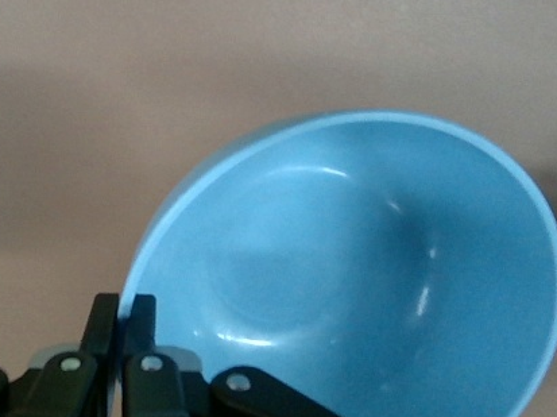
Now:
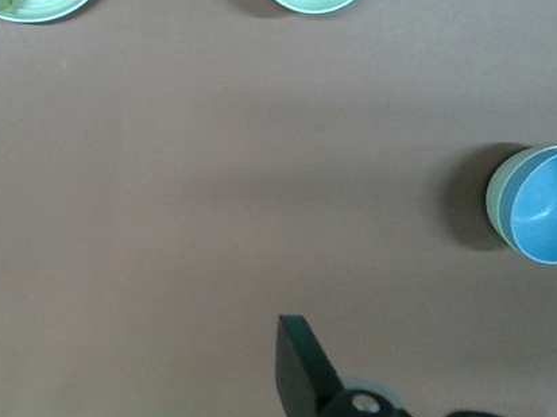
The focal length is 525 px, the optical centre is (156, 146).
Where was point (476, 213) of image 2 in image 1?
hidden
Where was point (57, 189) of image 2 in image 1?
out of view
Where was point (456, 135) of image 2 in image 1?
hidden
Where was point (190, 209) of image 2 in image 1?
out of view
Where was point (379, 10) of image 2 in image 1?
out of view
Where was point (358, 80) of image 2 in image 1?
[207, 93]
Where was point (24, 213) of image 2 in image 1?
out of view
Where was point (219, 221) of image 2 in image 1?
out of view
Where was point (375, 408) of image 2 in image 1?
on the gripper
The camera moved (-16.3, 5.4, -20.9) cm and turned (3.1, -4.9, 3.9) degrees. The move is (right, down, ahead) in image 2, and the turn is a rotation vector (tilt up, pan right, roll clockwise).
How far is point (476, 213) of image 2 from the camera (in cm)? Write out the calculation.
Match in image 1: hidden, so can't triangulate
Estimated depth ≈ 64.0 cm
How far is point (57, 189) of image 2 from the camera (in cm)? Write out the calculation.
Match in image 1: out of view, so can't triangulate
Estimated depth ≈ 61.9 cm
